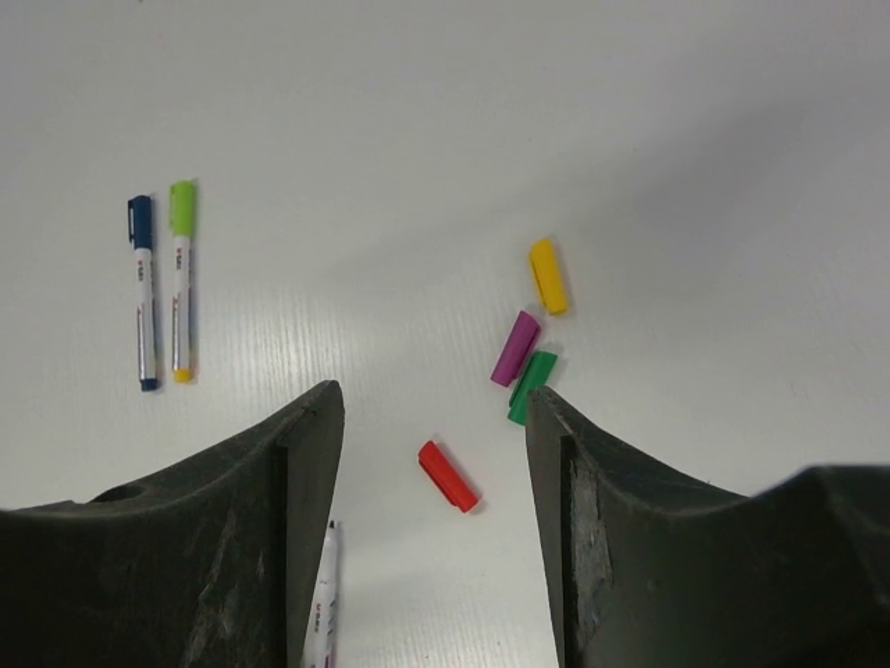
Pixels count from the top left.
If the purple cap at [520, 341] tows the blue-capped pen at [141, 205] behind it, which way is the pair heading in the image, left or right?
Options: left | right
right
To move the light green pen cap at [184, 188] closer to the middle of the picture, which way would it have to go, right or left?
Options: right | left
right
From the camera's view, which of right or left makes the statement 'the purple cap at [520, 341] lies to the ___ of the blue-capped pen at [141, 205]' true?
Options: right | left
right
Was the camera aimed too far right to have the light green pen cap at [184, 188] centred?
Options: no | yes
yes
